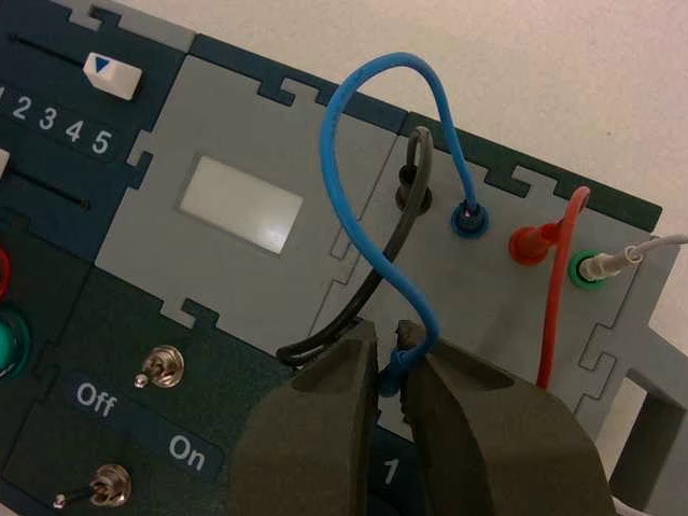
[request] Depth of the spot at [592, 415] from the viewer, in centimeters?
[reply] 15.8 cm.
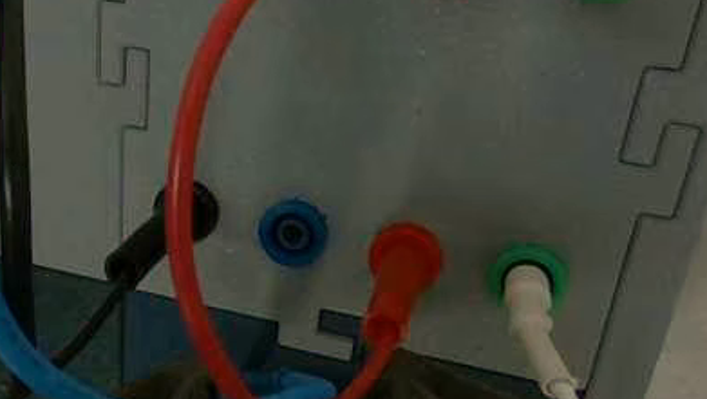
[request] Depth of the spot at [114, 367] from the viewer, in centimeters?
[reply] 17.7 cm.
